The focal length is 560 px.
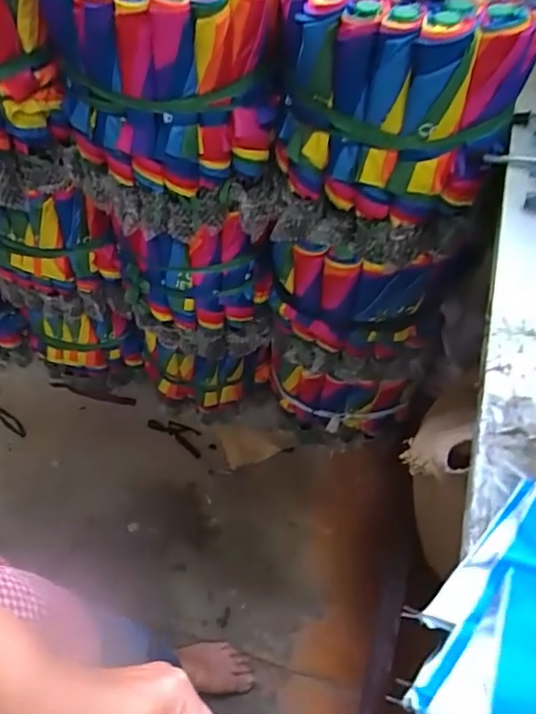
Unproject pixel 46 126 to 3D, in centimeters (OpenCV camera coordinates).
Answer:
(-32.8, -33.9, 82.4)

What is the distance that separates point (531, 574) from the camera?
33.1 cm

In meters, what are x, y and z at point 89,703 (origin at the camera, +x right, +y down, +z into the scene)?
(-0.092, 0.179, 0.273)

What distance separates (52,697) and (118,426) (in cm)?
107.9

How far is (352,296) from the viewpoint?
0.842 meters

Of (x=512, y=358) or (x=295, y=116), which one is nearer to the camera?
(x=512, y=358)

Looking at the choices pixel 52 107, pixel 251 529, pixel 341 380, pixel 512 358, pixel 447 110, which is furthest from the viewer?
pixel 251 529

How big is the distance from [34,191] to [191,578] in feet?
2.592

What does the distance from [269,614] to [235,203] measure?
2.549 ft

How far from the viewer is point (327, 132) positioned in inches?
26.09

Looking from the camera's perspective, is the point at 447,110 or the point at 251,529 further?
the point at 251,529

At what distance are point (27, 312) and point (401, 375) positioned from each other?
78.1 cm

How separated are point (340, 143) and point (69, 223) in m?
0.491

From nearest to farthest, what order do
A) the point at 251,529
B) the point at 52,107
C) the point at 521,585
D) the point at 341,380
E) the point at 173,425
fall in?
the point at 521,585
the point at 52,107
the point at 341,380
the point at 251,529
the point at 173,425

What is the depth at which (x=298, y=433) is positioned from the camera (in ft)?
4.225

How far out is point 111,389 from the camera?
1359 mm

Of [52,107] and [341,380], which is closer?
[52,107]

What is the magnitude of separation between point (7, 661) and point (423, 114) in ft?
1.993

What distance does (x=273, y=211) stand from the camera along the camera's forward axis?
32.47 inches

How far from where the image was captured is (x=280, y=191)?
31.78 inches

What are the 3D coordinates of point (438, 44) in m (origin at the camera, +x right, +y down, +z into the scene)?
(0.159, -0.291, 0.548)

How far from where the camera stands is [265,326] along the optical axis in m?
1.074

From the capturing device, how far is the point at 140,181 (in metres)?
0.771
